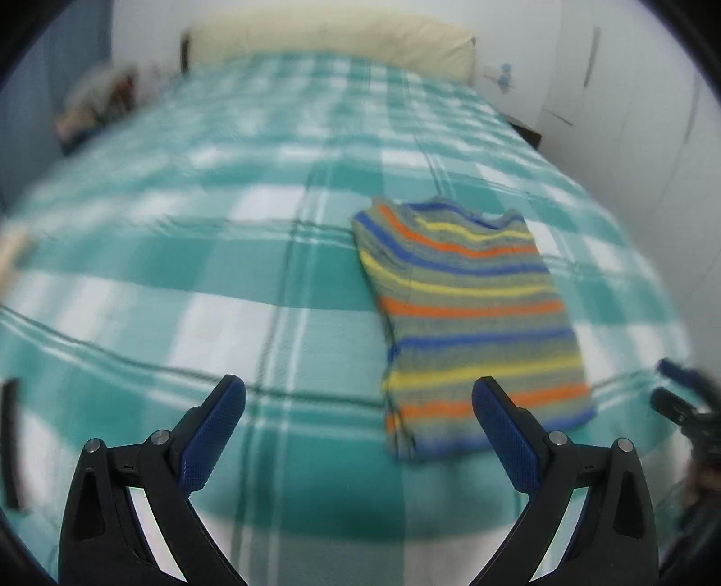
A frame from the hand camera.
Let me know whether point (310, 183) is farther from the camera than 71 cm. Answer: No.
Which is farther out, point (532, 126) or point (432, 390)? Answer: Point (532, 126).
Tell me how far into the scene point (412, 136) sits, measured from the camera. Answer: Approximately 52.2 cm.
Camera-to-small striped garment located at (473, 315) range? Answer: Approximately 21.5 cm.
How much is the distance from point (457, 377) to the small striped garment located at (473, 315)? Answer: Approximately 6.2 cm.
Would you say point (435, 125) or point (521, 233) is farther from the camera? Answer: Point (435, 125).
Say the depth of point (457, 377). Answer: Approximately 17.8 cm.
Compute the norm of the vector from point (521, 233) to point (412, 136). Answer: Approximately 35.8 cm.
